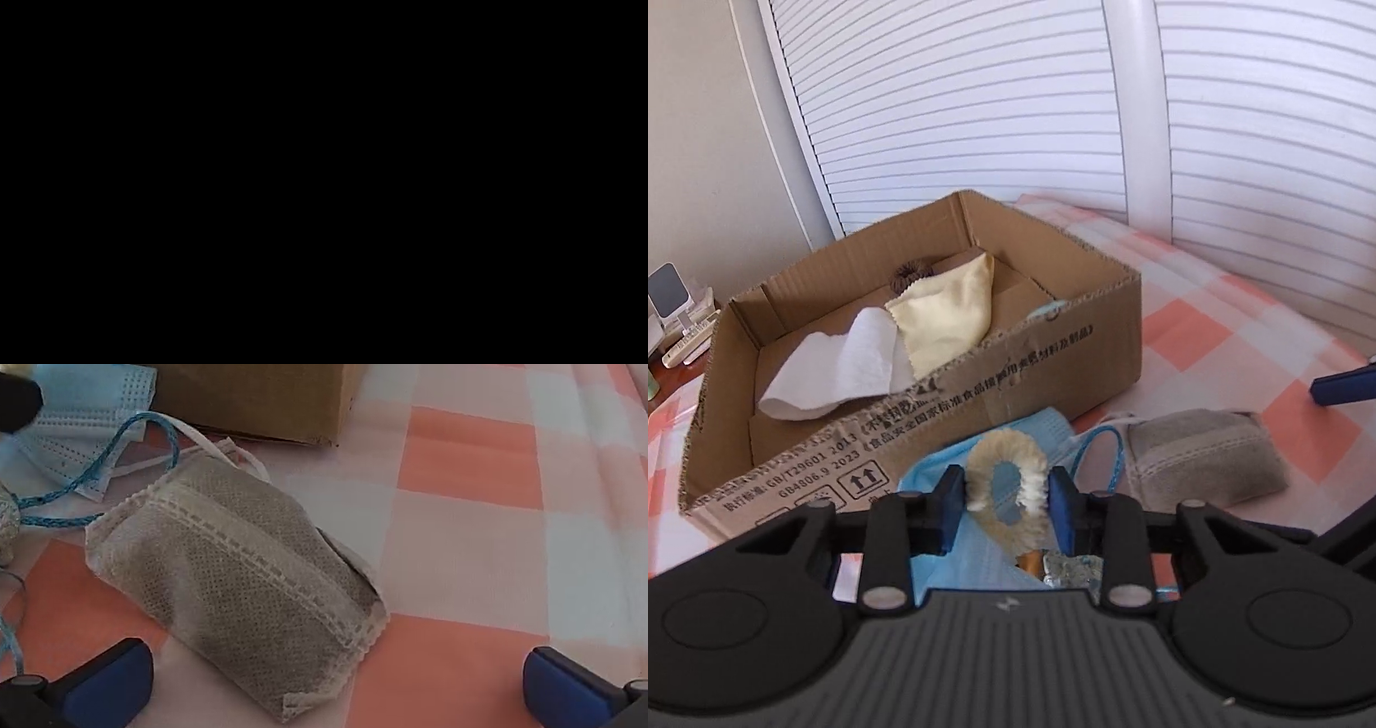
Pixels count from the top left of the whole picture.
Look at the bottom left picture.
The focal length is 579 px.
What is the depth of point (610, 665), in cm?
15.9
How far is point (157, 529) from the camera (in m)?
0.156
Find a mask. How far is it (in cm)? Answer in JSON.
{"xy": [90, 395], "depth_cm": 18.5}
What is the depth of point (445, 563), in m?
0.185
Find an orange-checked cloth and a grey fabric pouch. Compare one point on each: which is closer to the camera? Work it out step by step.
Orange-checked cloth: at (484, 464), depth: about 22.4 cm
Grey fabric pouch: at (244, 588), depth: about 15.1 cm
Comparison: 15.1 < 22.4
Closer to the camera: grey fabric pouch
